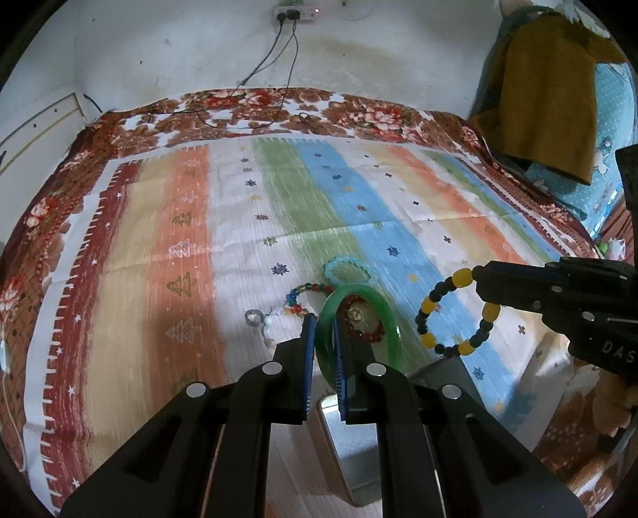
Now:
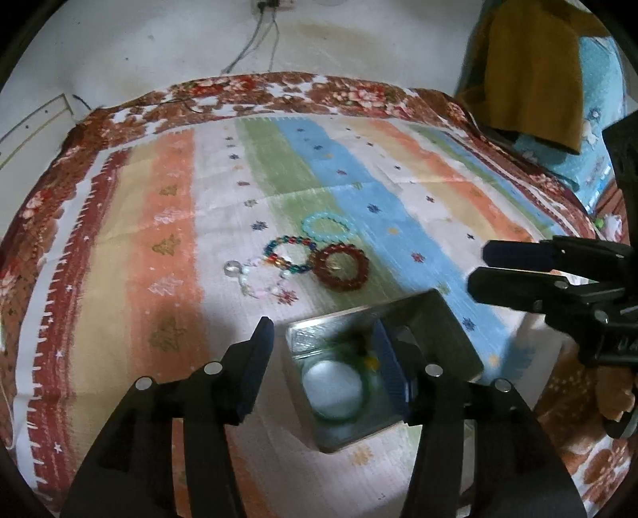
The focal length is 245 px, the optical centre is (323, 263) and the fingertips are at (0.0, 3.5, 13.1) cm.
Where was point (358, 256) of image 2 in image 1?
[379, 306]
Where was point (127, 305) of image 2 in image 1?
[144, 350]
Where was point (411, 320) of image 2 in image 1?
[427, 373]
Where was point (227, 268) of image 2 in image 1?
[249, 317]
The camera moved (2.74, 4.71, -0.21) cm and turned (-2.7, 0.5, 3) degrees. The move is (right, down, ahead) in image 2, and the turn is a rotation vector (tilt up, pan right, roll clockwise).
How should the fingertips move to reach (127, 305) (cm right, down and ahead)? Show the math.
Same point in image 1: (144, 350)
Lens distortion: too large to triangulate
Depth ≈ 20.9 cm
Right of the camera ≈ -22.1 cm
Down from the camera ≈ 4.8 cm
Offset = (right, down, depth) - fingertips = (-22.1, 4.8, 20.9) - (0.0, 3.5, 13.1) = (-22.1, 1.3, 7.8) cm
Is that point where the fingertips would close? no
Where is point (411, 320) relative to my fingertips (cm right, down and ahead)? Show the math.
Same point in image 1: (427, 373)
Lens distortion: too large to triangulate
Depth ≈ 23.3 cm
Right of the camera ≈ 9.0 cm
Down from the camera ≈ 5.8 cm
Offset = (right, down, depth) - fingertips = (9.0, 5.8, 23.3) - (0.0, 3.5, 13.1) = (9.0, 2.3, 10.2) cm
Is that point where the fingertips would close? no
